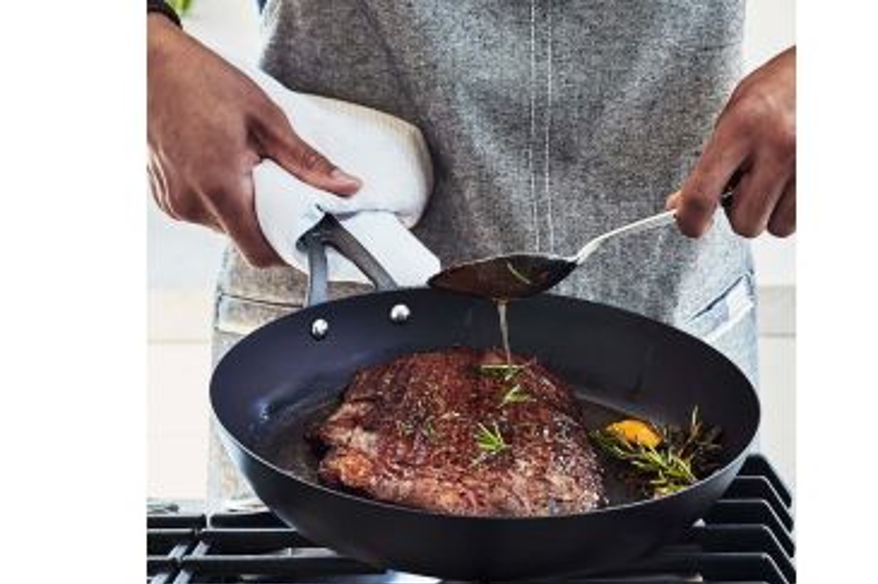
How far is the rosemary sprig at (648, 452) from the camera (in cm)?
111.0
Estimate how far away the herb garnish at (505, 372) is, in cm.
116.9
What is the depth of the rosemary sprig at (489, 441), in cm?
107.1
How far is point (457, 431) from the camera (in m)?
1.089
